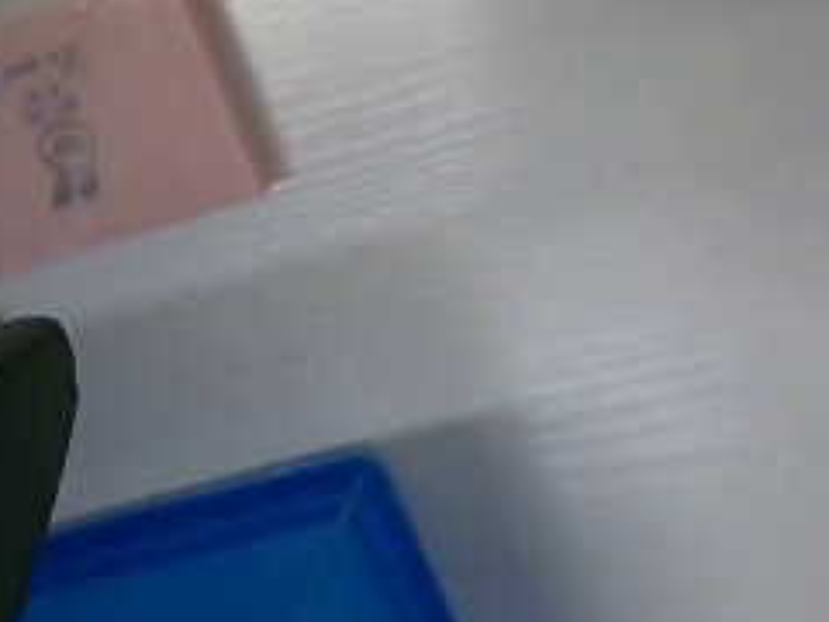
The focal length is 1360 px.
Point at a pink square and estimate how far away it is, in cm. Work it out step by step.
Position in the image: (84, 122)
Edges: (34, 13), (117, 237)
Span in the image = sqrt((117 - 34)^2 + (237 - 13)^2) = 239 px
True span ≈ 4.9 cm
Distance = focal length * true span / span in the image = 1360 * 4.9 / 239 = 27.9 cm
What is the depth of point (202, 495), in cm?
31.4
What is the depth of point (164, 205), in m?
0.28
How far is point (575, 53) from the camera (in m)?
0.27
